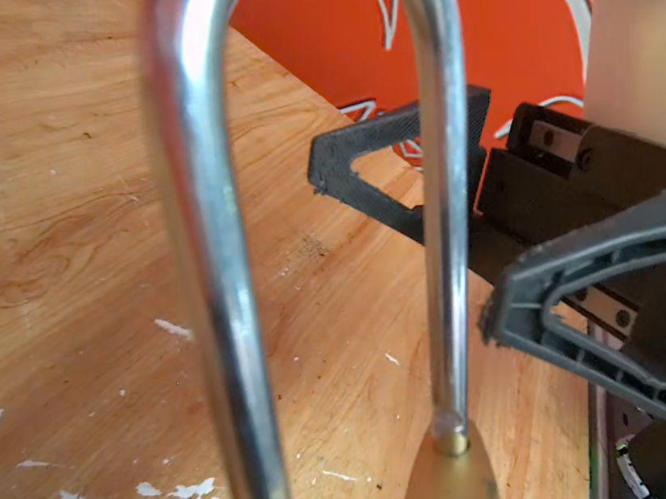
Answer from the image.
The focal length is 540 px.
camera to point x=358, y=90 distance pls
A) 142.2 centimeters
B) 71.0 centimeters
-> B
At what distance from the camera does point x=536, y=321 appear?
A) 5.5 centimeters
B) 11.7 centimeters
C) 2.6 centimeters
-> B
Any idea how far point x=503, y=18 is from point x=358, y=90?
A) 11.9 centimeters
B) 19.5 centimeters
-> B
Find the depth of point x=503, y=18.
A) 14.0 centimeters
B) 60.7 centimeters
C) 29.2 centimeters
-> B
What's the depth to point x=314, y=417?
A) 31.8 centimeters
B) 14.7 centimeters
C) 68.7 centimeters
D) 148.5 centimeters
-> A
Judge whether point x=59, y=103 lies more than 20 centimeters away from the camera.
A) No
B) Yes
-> B
